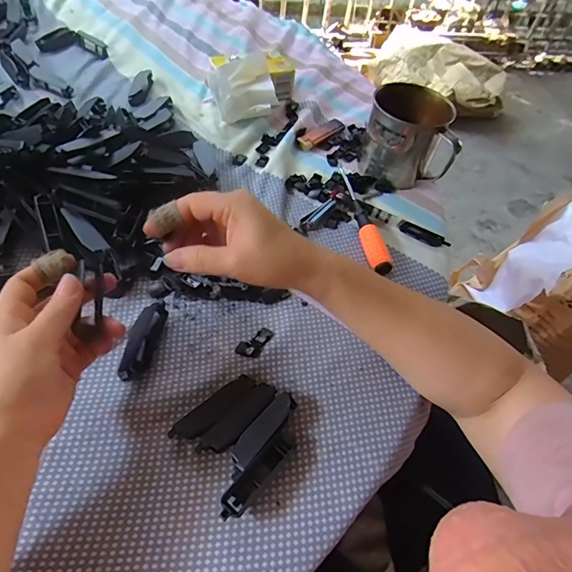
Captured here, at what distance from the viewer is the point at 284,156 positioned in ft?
1.750

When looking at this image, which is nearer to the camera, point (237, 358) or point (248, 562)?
point (248, 562)

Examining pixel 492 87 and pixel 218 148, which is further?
pixel 492 87

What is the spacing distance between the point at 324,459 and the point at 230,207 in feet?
0.663

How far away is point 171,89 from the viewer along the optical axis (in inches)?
24.07

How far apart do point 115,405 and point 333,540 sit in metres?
0.189

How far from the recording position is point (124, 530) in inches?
11.07

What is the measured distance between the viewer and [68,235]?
1.279ft

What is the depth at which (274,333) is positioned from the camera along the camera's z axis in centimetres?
38.3

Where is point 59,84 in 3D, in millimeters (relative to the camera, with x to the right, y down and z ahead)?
(-305, -271, 577)

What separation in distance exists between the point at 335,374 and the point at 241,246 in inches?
5.86

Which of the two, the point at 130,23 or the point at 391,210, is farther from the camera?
the point at 130,23

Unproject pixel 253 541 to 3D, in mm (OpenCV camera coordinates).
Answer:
(-22, 175, 288)

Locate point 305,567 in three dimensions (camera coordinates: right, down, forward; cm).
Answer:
(1.3, 19.0, 28.4)

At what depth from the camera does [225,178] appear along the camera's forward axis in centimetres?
51.0

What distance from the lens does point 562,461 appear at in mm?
284

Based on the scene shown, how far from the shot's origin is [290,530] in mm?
295

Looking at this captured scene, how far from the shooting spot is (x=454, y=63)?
2.306m

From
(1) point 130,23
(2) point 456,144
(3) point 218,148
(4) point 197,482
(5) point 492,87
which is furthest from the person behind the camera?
(5) point 492,87

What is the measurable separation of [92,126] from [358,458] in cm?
40.4

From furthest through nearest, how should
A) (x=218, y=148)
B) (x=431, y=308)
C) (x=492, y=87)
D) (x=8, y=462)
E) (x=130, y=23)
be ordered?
(x=492, y=87)
(x=130, y=23)
(x=218, y=148)
(x=431, y=308)
(x=8, y=462)

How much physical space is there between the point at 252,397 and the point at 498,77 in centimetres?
263.4

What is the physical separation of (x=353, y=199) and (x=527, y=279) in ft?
2.137
